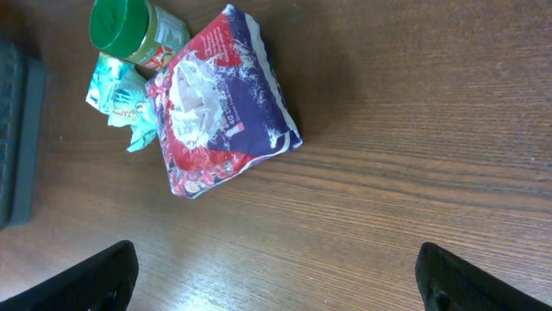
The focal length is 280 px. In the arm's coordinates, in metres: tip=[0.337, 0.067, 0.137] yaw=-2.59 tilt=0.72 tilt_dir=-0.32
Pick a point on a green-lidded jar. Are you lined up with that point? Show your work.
Green-lidded jar: at (139, 33)
Where the gripper would land if lowered straight down: (364, 215)
Offset right in the picture ≈ -0.197 m
Offset up in the picture ≈ 0.170 m
Picture right, in the arm's axes = (cos(yaw), sin(yaw)) = (cos(-2.59), sin(-2.59)) = (-0.852, -0.524)
Picture up, in the arm's axes = (-sin(yaw), cos(yaw)) = (0.524, -0.852)
Move = offset right × picture right + offset up × picture up = -0.197 × (-0.852, -0.524) + 0.170 × (0.524, -0.852) = (0.257, -0.042) m
Goal = tip + move = (0.337, 0.067) + (0.257, -0.042) = (0.594, 0.025) m
Distance to move = √(0.257² + (-0.042)²) = 0.260 m
Lined up (within 0.02 m)? 0.260 ≥ 0.02, so no
